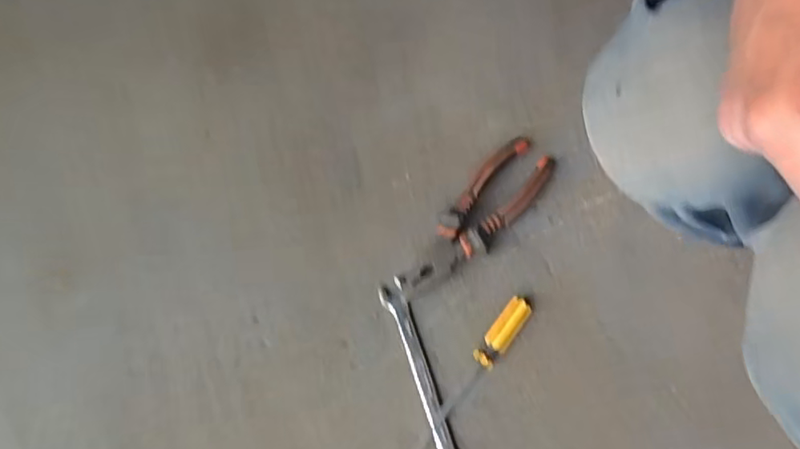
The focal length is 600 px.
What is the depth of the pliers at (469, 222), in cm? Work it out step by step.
Edges: (533, 143), (406, 299)
Physical size parallel to the image plane ≈ 19.2 cm
Size in the image = √((533 − 406)² + (299 − 143)²) = 201 px
Depth = focal length × physical size / size in the image = 600 × 19.2 / 201 = 57.3 cm
